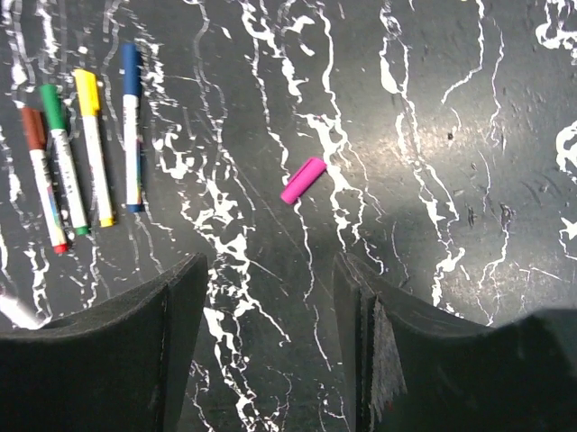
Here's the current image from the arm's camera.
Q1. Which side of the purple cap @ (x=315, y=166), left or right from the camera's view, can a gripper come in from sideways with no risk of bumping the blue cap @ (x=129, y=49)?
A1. right

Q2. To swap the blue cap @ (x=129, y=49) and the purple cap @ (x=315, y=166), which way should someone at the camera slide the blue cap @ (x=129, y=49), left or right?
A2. right

